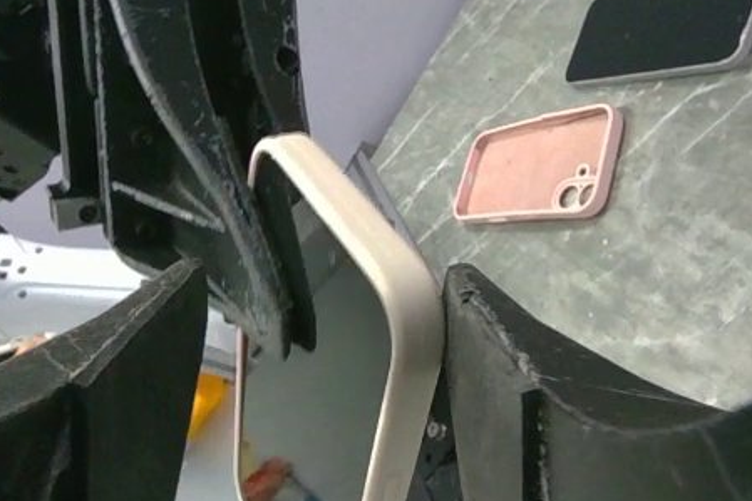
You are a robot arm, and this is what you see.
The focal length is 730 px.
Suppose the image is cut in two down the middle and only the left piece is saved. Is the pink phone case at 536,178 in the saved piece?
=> No
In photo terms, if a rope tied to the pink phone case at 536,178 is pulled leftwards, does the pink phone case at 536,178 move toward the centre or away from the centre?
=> Toward the centre
